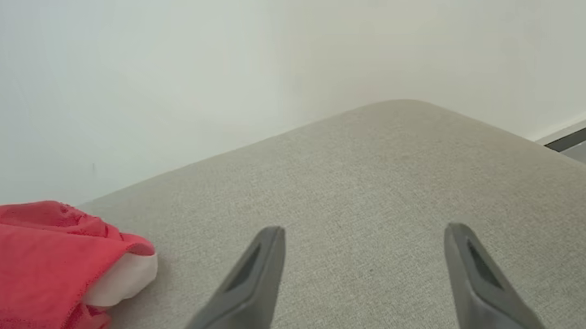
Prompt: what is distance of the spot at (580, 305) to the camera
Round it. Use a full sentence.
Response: The image puts the spot at (580, 305) at a depth of 20 centimetres.

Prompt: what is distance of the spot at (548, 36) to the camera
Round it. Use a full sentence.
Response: The image puts the spot at (548, 36) at a depth of 78 centimetres.

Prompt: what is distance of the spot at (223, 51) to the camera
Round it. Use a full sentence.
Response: The image puts the spot at (223, 51) at a depth of 69 centimetres.

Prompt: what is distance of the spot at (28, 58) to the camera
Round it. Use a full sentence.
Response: The image puts the spot at (28, 58) at a depth of 65 centimetres.

